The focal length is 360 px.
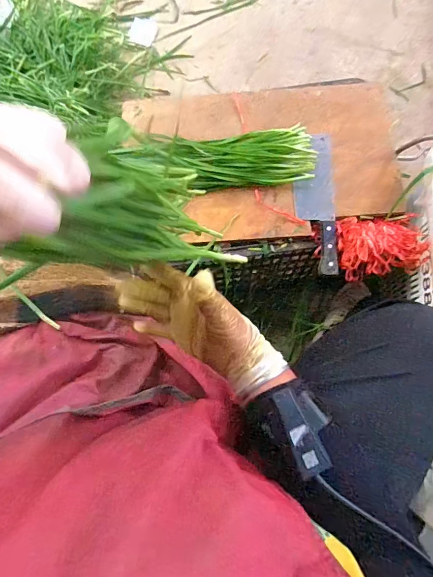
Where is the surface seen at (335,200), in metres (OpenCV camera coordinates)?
(0.215, -0.158, 0.650)

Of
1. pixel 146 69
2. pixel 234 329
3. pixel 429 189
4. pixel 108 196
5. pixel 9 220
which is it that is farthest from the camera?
pixel 146 69

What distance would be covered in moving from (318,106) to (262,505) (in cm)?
68.5

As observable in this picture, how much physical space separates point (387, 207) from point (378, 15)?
2.801 feet

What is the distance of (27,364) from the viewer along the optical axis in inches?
14.98

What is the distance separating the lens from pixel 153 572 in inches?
7.73

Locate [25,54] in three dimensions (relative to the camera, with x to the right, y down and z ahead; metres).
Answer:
(-0.496, -0.610, 0.939)

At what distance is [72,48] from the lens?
38.31 inches

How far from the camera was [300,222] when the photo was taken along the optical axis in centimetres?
62.8

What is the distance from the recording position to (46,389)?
0.37 meters

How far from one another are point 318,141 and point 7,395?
2.071ft

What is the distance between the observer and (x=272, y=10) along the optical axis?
1106mm

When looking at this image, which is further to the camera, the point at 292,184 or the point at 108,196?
the point at 292,184

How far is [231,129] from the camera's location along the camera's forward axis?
687 mm

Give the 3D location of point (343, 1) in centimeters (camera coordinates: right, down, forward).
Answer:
(38.9, -88.1, 110.6)

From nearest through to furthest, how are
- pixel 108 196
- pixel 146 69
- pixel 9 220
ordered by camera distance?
1. pixel 9 220
2. pixel 108 196
3. pixel 146 69

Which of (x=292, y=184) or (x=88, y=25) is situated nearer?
(x=292, y=184)

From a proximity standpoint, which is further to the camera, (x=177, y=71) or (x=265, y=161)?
(x=177, y=71)

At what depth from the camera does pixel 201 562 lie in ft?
0.68

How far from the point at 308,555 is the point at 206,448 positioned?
96 mm

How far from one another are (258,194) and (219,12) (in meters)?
0.84

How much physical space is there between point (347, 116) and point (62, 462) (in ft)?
2.37

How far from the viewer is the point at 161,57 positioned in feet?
3.50
